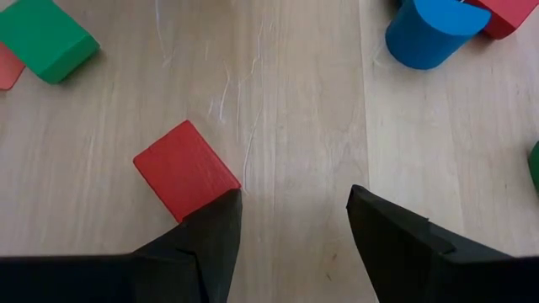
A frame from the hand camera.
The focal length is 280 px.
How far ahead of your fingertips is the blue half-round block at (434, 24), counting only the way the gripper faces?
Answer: 4.4 centimeters
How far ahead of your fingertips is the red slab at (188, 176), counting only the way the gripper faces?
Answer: 0.8 centimeters
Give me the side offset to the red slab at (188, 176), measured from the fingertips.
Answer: left: 4.6 centimeters
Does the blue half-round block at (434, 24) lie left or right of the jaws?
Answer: right
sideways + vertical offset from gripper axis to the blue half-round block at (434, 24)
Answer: right: 6.5 centimeters; up: 6.7 centimeters
